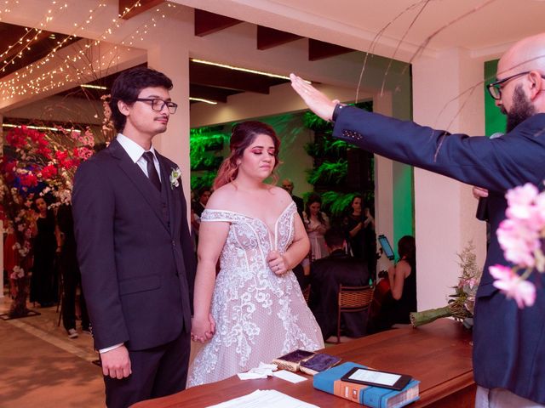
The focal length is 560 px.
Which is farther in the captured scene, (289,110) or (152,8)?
(289,110)

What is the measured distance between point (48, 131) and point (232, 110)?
5316mm

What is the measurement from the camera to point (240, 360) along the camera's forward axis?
2580mm

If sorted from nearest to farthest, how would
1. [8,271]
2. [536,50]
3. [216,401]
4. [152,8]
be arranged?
[536,50] < [216,401] < [152,8] < [8,271]

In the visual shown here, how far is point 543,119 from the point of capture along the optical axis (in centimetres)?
122

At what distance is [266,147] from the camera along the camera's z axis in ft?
9.11

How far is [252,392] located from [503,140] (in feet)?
3.61

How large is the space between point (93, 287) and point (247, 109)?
26.6 feet

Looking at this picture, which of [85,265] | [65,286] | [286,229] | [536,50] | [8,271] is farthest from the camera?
[8,271]

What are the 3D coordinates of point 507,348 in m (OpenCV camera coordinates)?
(0.55, 0.34, 1.31)

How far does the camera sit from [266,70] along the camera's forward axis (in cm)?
605

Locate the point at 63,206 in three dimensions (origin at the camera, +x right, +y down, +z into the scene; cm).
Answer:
(-226, 2, 605)

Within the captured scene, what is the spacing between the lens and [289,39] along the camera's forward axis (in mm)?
5340

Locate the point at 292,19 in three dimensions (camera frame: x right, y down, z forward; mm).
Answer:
(124, -1139, 3457)

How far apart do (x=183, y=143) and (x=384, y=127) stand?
3985 millimetres

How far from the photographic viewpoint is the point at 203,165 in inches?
518

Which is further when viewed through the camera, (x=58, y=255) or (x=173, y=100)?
(x=58, y=255)

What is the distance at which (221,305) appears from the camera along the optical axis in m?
2.69

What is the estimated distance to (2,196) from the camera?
22.9 ft

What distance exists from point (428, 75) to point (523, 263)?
4435mm

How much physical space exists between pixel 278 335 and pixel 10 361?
357 cm

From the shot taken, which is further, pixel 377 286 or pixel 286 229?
pixel 377 286

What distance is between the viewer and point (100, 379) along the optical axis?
4602mm
